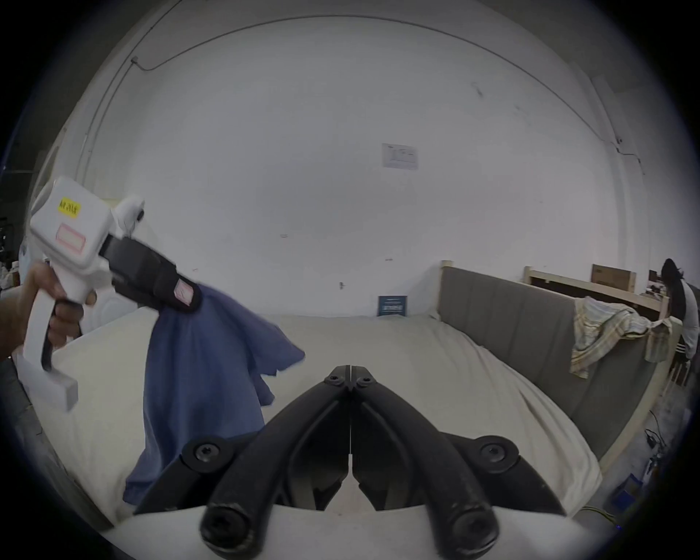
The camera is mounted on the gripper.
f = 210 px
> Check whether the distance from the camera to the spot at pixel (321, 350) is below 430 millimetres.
No
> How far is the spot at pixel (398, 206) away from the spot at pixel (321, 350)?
Around 893 millimetres
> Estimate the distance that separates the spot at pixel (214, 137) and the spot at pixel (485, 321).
Around 1863 millimetres
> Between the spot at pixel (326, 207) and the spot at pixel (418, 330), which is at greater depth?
The spot at pixel (326, 207)
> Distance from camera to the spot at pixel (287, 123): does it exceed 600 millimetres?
Yes
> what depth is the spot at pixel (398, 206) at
Around 1143 millimetres
